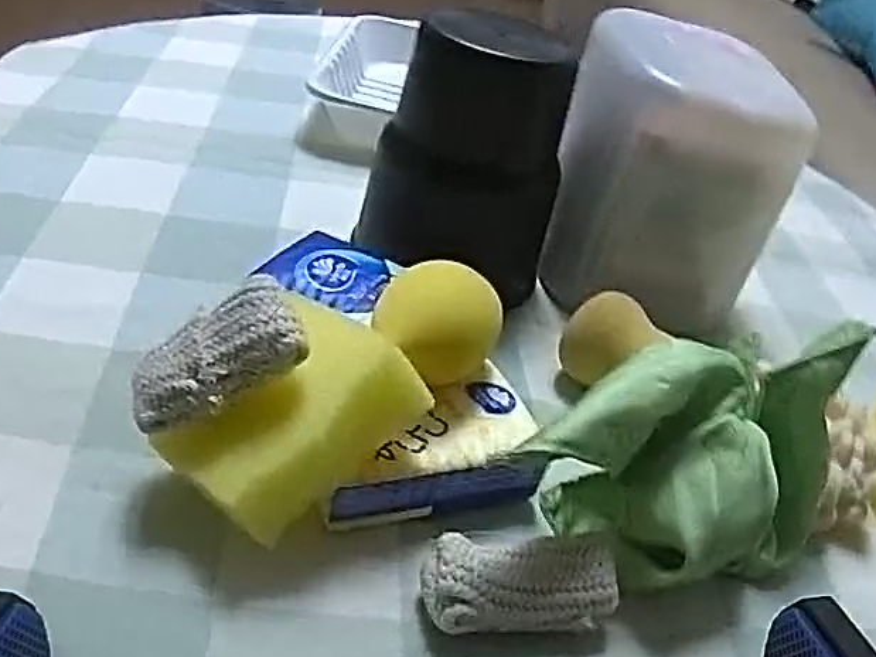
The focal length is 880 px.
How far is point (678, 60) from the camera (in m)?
0.347
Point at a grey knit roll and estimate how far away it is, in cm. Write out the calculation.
Location: (220, 358)
Endpoints: (133, 402), (296, 311)
Size in pixels = sqrt((296 - 133)^2 + (402 - 311)^2) = 187 px
True size: about 5.2 cm
Depth = focal length * true size / size in pixels = 880 * 5.2 / 187 = 24.5 cm
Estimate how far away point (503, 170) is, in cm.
34.6
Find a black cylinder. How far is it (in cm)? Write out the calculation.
Location: (474, 153)
Endpoints: (383, 127), (559, 175)
Size in pixels = sqrt((559 - 383)^2 + (175 - 127)^2) = 182 px
True size: about 7.6 cm
Depth = focal length * true size / size in pixels = 880 * 7.6 / 182 = 36.7 cm
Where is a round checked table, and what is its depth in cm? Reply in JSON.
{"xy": [128, 245], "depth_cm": 37.0}
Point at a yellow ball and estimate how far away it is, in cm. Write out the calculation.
Location: (442, 319)
Endpoints: (399, 273), (486, 363)
Size in pixels = sqrt((486 - 399)^2 + (363 - 273)^2) = 125 px
True size: about 3.9 cm
Depth = focal length * true size / size in pixels = 880 * 3.9 / 125 = 27.5 cm
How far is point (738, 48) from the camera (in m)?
0.383
